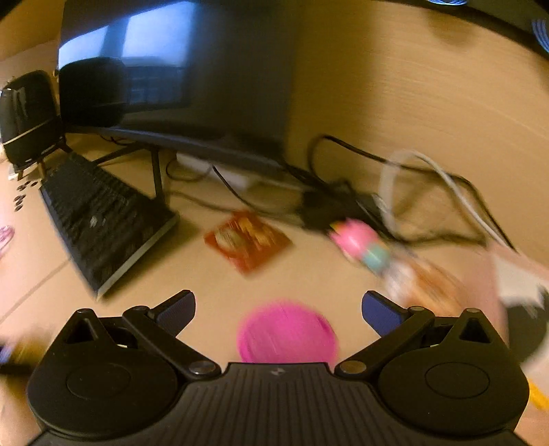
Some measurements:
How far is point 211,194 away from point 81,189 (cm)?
23.2 centimeters

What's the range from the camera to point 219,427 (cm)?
3.8 centimeters

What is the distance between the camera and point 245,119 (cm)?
22.5 centimeters

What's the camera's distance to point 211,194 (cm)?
39.3 centimeters

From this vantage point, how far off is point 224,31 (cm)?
18.6 centimeters

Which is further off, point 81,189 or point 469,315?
point 81,189

